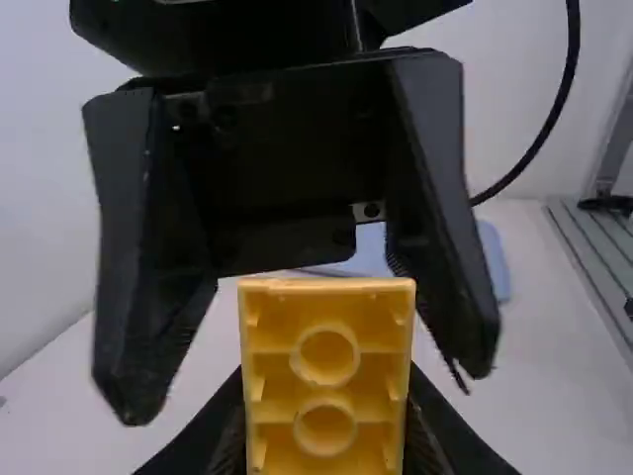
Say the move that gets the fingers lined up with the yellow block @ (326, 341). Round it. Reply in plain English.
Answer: Roughly 0 inches to the left and 1 inch up.
